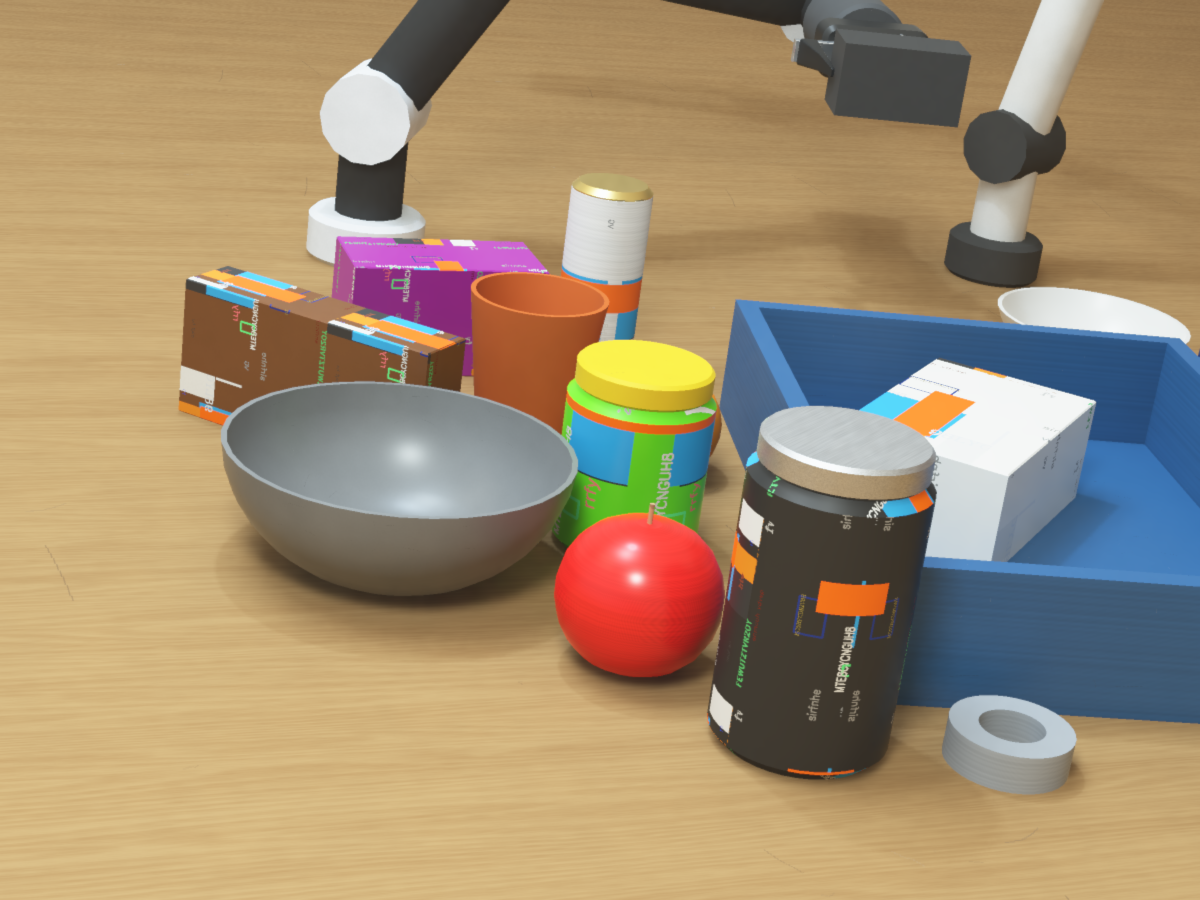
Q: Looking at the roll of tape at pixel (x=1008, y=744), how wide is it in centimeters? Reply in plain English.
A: 5.9 centimetres or so.
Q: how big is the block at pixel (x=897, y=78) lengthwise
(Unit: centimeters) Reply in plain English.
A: I'd guess 9.3 centimetres.
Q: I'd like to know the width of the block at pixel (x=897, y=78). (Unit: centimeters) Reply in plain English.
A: Looks like 5.9 centimetres.
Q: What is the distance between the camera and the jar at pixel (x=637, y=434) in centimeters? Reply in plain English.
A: 116.7 centimetres, roughly.
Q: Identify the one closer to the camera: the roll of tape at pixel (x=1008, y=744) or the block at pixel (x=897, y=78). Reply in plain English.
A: The closer one is the roll of tape.
